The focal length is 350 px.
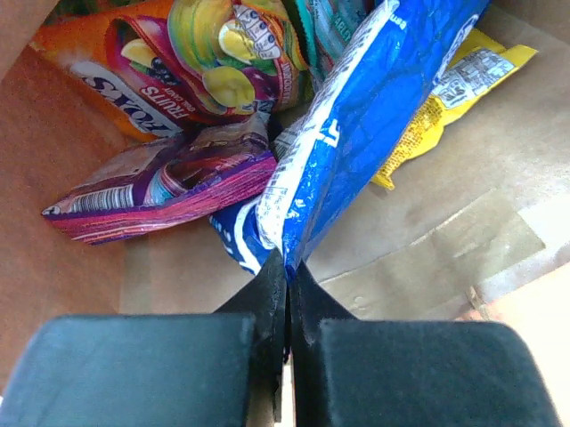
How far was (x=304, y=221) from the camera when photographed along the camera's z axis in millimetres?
113

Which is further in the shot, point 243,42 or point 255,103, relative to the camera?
point 255,103

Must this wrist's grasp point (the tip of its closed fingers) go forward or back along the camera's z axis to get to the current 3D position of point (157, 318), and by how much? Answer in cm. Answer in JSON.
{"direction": "back", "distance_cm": 11.4}

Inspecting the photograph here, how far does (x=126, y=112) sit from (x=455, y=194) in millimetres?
235

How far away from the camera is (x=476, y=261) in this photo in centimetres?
19.7

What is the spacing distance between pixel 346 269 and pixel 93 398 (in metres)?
0.197

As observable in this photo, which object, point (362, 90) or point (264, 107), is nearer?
point (362, 90)

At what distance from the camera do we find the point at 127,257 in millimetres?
249

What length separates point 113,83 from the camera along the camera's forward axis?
22.5 cm

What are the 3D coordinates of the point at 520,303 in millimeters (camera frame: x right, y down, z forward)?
(122, 46, 182)

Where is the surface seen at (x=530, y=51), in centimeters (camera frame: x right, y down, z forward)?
(13.2, -9.1, 18.9)

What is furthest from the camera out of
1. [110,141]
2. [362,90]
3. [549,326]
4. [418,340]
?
[110,141]

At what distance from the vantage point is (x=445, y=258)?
8.01 inches

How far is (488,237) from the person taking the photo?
200 millimetres

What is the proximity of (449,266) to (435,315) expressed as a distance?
0.030 m

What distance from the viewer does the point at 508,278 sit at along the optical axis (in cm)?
18.9

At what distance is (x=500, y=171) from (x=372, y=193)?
0.079 meters

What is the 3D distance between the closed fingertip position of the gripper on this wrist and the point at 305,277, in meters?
0.040

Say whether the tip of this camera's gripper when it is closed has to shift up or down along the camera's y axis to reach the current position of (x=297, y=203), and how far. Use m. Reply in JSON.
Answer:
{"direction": "up", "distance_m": 0.023}

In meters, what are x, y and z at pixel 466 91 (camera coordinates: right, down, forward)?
(0.102, -0.073, 0.200)

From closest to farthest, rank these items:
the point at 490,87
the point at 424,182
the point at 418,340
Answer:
1. the point at 418,340
2. the point at 490,87
3. the point at 424,182

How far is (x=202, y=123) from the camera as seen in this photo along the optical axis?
26.1cm

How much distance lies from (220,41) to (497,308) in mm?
211

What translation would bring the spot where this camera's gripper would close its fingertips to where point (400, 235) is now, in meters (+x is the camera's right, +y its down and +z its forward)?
(0.069, -0.007, 0.068)

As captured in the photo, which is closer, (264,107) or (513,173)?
(513,173)

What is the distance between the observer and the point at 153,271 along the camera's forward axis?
0.839 feet

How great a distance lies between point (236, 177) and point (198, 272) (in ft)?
0.340
